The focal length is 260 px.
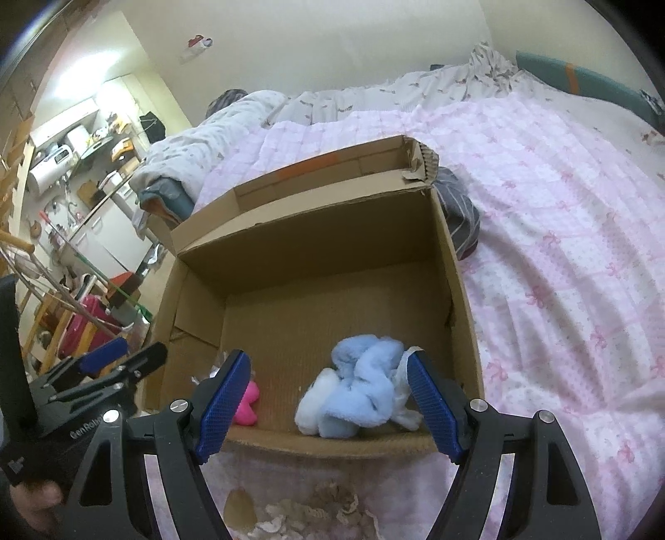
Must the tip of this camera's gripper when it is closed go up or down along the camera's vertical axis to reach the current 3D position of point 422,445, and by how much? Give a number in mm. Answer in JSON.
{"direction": "down", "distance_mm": 53}

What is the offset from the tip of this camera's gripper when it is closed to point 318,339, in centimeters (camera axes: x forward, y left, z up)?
(13.2, 1.3, -1.7)

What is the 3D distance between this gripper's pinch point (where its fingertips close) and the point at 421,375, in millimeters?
49

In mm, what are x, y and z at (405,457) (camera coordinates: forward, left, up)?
(165, -60, -135)

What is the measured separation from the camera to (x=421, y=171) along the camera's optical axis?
20.7 centimetres

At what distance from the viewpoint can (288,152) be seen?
0.65 metres

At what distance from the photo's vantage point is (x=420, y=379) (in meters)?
0.10

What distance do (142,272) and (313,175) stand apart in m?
2.42

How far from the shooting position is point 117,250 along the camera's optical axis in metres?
1.85

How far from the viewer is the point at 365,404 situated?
15.9 cm

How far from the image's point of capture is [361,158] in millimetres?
328

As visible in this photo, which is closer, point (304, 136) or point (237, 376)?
point (237, 376)

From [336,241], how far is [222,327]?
0.627ft

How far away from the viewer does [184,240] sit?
27.6 cm

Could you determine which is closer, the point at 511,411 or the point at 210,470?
the point at 511,411

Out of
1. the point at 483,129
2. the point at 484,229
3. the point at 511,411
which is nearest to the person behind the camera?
the point at 511,411

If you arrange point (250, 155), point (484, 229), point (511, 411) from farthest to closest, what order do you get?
point (250, 155) > point (484, 229) > point (511, 411)

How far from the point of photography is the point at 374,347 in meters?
0.20

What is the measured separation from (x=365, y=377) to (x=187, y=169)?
59.6 cm

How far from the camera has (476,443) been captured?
5.6 centimetres

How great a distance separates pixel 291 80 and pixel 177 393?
1.63 m

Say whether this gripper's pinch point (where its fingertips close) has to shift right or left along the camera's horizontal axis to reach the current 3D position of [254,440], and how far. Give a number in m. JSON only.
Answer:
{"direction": "left", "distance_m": 0.055}

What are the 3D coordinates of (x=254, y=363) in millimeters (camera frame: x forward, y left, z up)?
(272, 86, -85)

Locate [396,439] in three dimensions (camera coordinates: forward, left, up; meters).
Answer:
(0.150, -0.046, -0.105)

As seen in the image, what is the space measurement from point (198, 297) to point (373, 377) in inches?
8.91

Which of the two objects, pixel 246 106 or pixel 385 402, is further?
pixel 246 106

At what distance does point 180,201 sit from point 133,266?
88.31 inches
